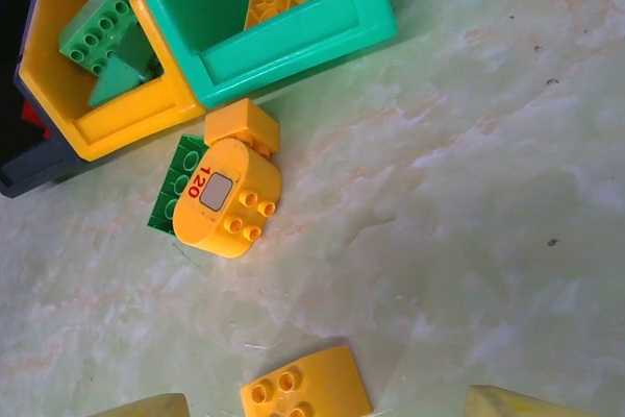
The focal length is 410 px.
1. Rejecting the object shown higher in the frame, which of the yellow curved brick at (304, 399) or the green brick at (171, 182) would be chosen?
the yellow curved brick
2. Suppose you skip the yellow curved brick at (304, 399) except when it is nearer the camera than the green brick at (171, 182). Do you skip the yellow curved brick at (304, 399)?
no
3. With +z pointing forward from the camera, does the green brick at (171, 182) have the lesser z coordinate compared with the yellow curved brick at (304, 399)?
no
